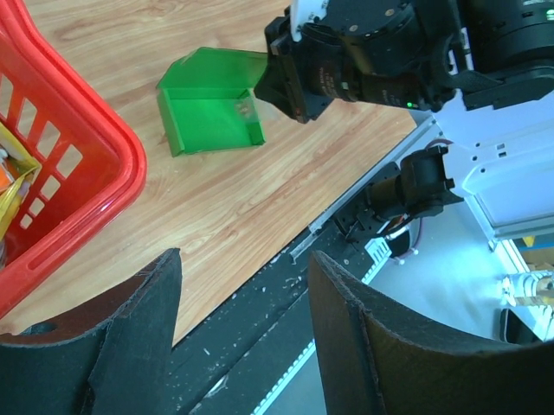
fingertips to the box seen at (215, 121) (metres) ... 0.381
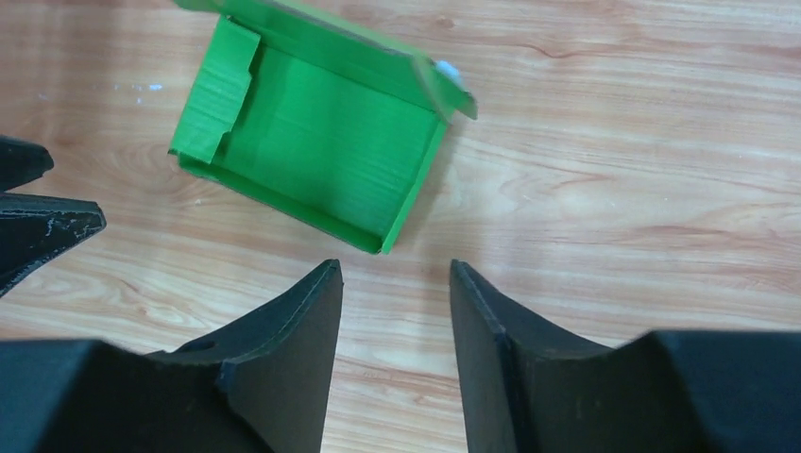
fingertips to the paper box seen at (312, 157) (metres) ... 0.106
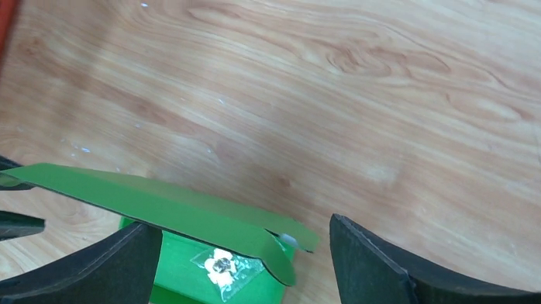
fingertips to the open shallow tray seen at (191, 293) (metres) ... 0.124
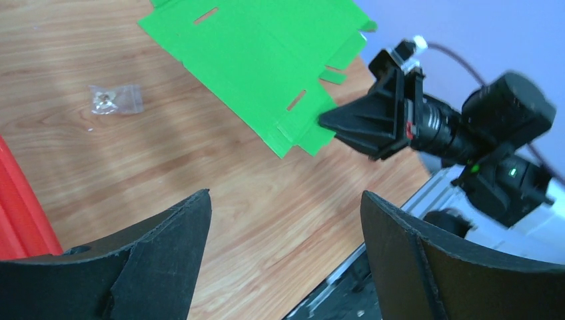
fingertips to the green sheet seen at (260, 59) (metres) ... 0.187
